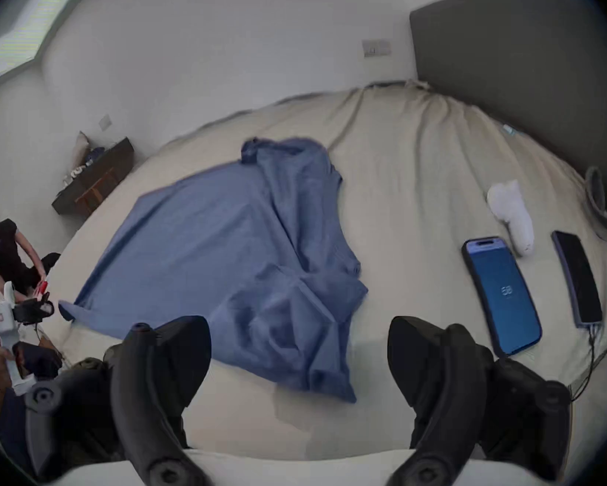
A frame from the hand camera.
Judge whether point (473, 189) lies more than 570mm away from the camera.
Nope
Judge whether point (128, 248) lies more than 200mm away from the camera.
Yep
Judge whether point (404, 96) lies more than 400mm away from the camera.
Yep
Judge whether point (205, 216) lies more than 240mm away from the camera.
Yep
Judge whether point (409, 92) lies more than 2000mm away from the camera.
Nope
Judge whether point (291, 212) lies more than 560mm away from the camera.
Nope
